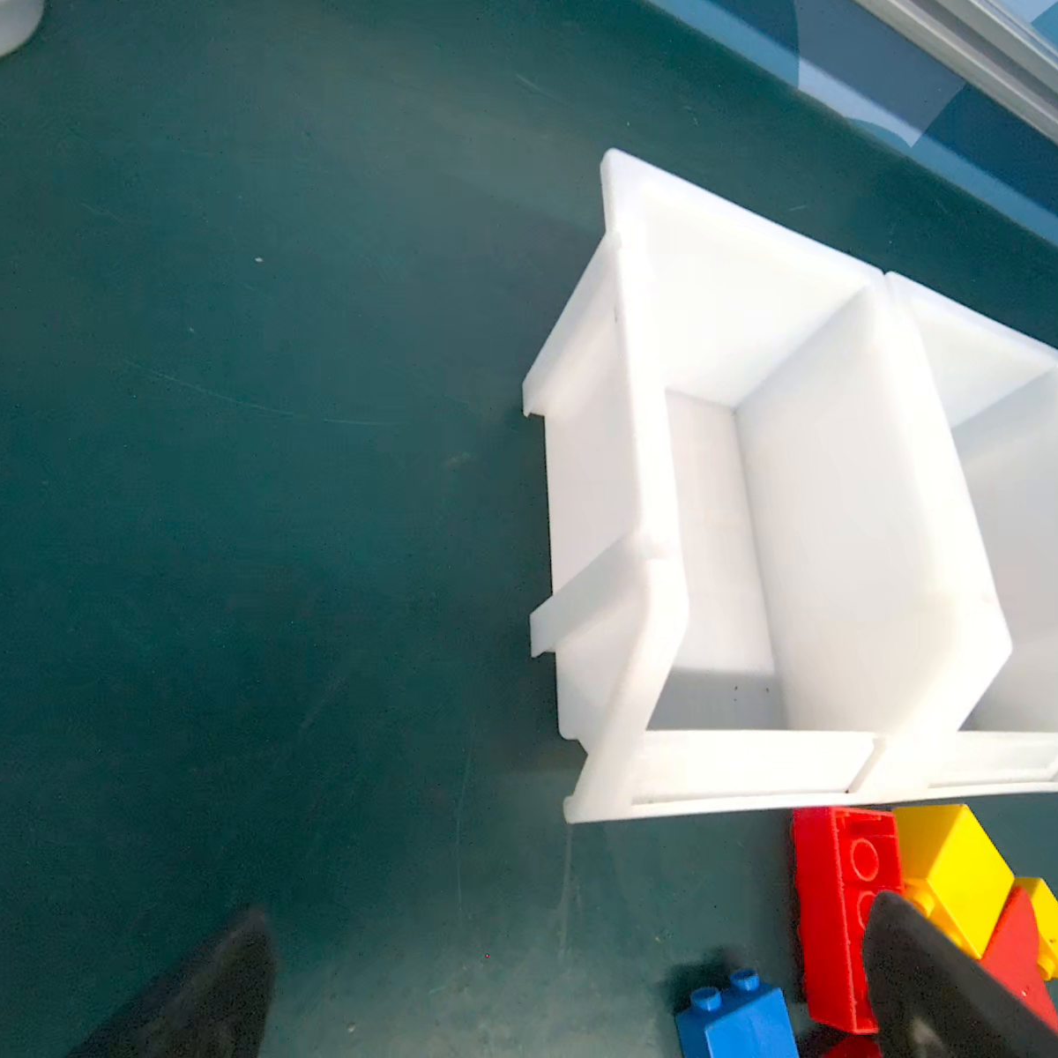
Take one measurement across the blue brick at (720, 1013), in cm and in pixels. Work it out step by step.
Actual size ≈ 3.4 cm
Edge pixels: (679, 1013), (787, 1013)
Size in the image = 787 − 679 = 108 px
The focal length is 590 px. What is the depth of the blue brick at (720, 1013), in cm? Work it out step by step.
Distance from the camera = focal length × actual size / size in the image = 590 × 3.4 / 108 = 18.6 cm
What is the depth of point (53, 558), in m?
0.152
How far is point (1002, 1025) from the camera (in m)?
0.065
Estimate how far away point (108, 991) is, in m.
0.132
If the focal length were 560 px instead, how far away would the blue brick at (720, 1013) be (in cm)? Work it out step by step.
Distance from the camera = focal length × actual size / size in the image = 560 × 3.4 / 108 = 17.6 cm
